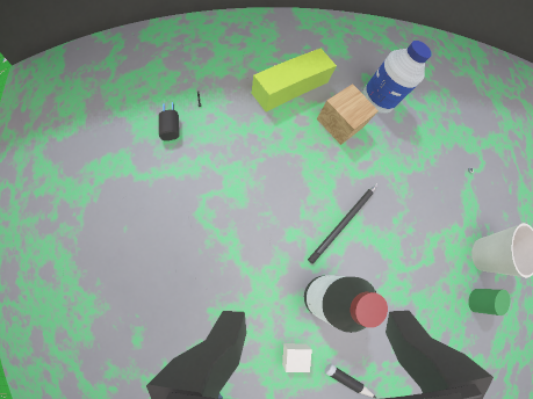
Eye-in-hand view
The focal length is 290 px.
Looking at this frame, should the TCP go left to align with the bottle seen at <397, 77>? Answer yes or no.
No
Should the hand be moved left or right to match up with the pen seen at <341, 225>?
right
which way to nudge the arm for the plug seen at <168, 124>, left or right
left
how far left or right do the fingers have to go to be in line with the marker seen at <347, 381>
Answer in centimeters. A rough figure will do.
right: 6
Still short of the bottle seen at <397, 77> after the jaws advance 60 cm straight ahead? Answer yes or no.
No
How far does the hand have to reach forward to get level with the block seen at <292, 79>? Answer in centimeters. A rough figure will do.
29
